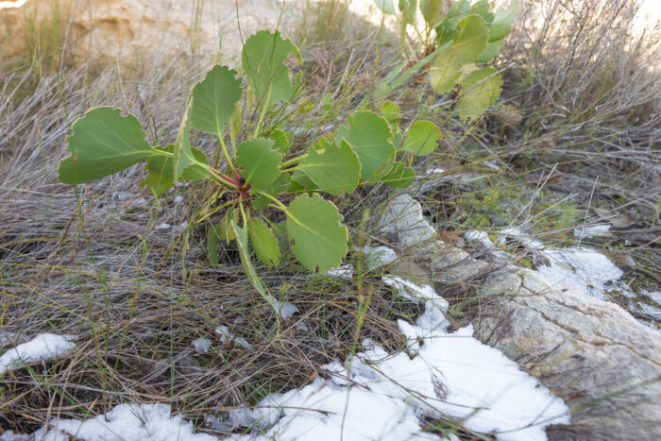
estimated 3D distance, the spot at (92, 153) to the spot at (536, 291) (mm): 711
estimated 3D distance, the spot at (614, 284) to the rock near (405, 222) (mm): 398
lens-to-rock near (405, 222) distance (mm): 971
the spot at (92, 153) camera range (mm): 708
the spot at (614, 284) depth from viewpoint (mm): 916
